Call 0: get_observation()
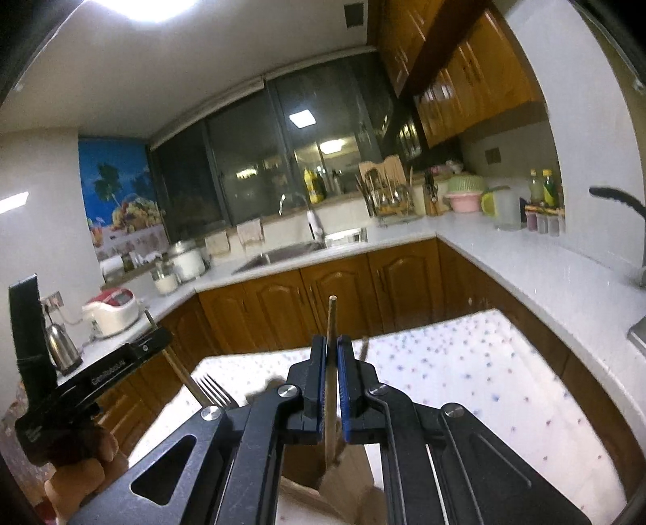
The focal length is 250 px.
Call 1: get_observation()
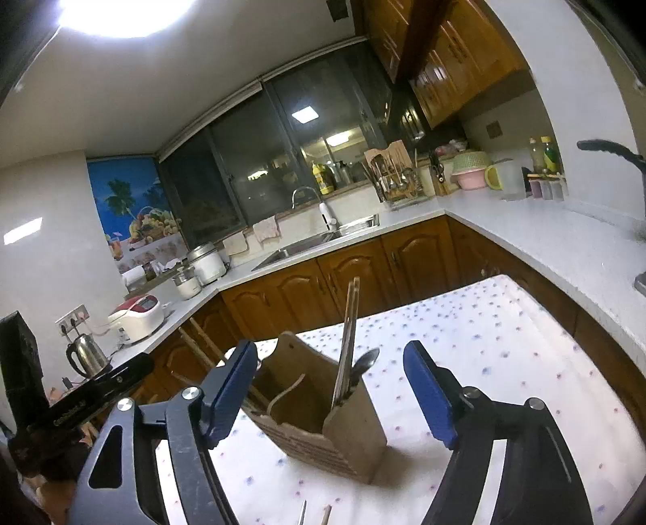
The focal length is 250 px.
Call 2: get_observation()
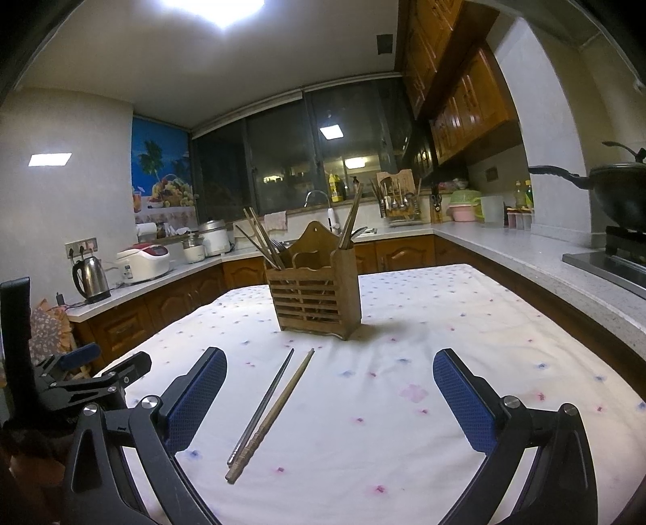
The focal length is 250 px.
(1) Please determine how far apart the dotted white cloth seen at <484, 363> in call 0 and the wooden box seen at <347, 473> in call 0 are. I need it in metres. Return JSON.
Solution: {"result_m": 0.32}
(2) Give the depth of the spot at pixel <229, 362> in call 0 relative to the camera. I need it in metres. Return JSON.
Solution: {"result_m": 0.58}
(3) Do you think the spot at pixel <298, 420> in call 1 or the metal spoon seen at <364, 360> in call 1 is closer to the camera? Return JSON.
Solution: {"result": "metal spoon seen at <364, 360> in call 1"}
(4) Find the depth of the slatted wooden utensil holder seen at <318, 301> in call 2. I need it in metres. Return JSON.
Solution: {"result_m": 0.38}
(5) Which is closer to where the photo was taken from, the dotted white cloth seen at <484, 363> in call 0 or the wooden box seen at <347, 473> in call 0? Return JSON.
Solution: {"result": "wooden box"}
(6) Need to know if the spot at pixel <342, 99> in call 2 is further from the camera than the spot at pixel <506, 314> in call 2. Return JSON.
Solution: {"result": true}
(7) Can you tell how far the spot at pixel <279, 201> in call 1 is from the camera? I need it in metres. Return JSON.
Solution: {"result_m": 1.94}
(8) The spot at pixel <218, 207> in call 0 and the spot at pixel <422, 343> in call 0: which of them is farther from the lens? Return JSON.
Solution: {"result": "spot at pixel <218, 207> in call 0"}
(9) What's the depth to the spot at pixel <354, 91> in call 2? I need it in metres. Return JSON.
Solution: {"result_m": 1.80}
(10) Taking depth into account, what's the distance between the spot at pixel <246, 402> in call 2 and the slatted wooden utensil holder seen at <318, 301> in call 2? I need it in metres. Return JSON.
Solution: {"result_m": 0.19}
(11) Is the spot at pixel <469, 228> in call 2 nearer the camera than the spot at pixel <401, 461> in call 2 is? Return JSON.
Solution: {"result": false}
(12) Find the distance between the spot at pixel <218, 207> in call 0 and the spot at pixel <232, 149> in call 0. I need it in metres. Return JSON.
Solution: {"result_m": 0.51}
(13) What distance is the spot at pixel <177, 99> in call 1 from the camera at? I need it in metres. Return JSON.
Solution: {"result_m": 1.28}
